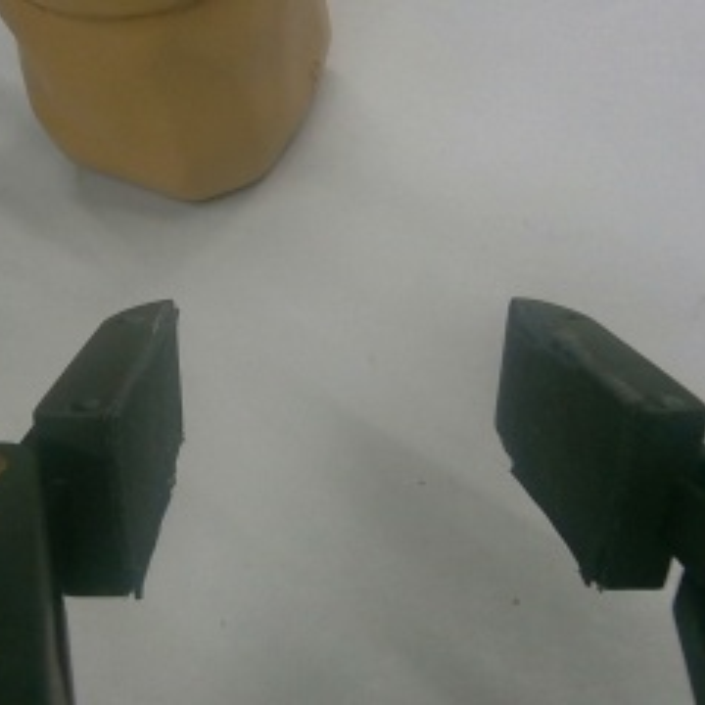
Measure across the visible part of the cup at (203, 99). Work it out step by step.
Physical size ≈ 7.2 cm
Edges: (30, 99), (312, 99)
Apparent size = 312 - 30 = 282 px
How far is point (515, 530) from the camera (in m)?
0.129
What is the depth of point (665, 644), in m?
0.117
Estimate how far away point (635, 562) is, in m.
0.076
